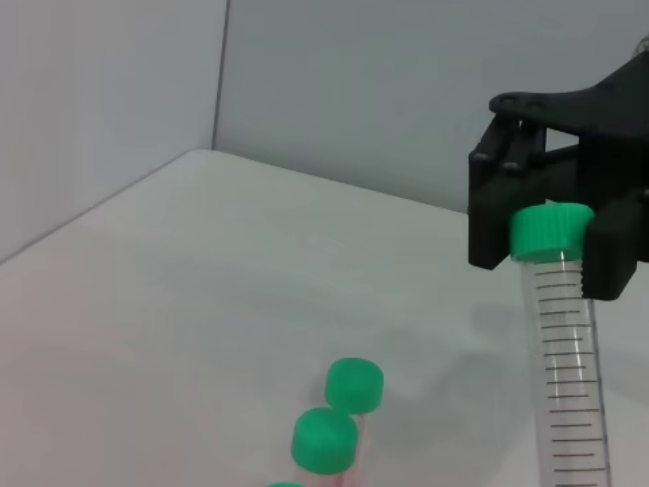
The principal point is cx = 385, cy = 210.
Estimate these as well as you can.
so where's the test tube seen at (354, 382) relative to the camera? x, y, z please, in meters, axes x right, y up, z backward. (-0.011, -0.060, -0.289)
